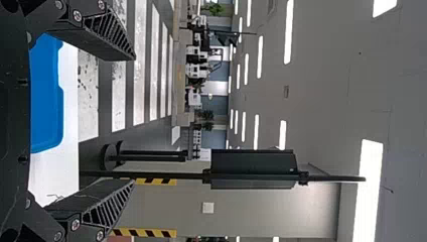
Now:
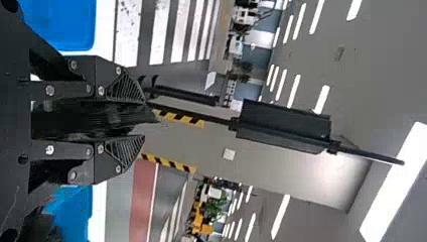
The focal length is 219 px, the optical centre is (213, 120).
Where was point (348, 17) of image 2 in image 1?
[285, 61]
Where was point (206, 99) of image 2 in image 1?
[175, 155]
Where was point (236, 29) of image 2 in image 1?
[191, 83]
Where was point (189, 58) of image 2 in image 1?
[152, 118]
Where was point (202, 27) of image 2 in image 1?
[160, 87]
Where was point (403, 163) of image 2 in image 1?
[365, 179]
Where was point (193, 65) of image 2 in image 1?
[157, 123]
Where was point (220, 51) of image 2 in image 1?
[180, 106]
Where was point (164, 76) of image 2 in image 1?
[129, 140]
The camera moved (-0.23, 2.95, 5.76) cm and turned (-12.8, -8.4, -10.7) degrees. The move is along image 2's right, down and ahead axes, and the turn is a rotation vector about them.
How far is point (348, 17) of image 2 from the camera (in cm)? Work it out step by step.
Match in image 1: (285, 61)
Lens distortion: small
Without the rotation = (285, 61) rotated by (12.8, 8.4, 10.7) degrees = (348, 19)
Shift in y = 19 - 17 = 2 px, too small to triangulate
Depth by eye: about 381.0 cm
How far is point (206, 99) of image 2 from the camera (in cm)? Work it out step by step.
Match in image 1: (175, 155)
Lens distortion: small
Without the rotation = (175, 155) rotated by (12.8, 8.4, 10.7) degrees = (206, 101)
Shift in y = 101 - 99 = 2 px, too small to triangulate
Depth by eye: about 261.0 cm
